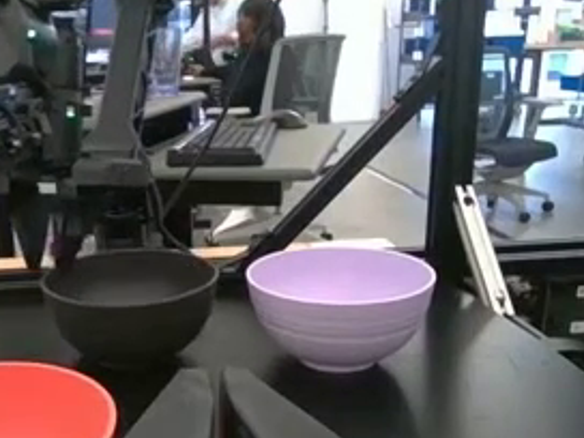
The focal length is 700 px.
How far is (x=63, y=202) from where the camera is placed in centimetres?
57.2

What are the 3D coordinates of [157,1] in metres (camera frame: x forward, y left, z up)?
(0.748, 0.145, 0.231)

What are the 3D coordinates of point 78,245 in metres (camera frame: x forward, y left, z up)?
(0.602, 0.191, -0.023)

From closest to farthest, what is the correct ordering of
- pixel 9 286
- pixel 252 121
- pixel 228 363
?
pixel 228 363
pixel 9 286
pixel 252 121

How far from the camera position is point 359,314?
0.526 meters

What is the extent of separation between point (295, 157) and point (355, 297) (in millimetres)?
653

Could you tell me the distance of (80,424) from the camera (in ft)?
1.263

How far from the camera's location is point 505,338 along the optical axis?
670 mm

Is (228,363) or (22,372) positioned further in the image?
(228,363)

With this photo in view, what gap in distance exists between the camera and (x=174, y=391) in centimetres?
9.3

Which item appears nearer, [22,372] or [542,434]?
[22,372]

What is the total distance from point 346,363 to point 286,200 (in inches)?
24.84

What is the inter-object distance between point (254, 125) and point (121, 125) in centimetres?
79.9

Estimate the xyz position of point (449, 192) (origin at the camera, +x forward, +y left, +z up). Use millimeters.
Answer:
(817, -167, 27)

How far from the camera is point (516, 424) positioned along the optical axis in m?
0.519

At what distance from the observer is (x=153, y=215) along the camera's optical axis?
0.781 meters

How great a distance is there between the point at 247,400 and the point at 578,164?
16.515 feet

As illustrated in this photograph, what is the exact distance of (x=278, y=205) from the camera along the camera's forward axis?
1.173m

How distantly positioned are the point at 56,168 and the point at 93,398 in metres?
0.249

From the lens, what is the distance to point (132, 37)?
727 millimetres

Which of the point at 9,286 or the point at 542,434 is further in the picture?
the point at 9,286

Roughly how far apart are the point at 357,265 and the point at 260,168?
0.559 meters

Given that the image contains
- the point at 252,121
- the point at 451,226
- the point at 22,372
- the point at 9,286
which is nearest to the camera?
the point at 22,372
